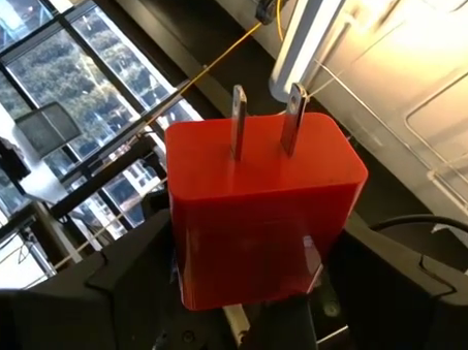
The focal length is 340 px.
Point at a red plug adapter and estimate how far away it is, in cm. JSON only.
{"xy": [260, 211], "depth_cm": 7.7}
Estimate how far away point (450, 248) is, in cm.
318.6
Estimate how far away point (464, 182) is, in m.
2.734
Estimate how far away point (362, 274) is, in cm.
8.0
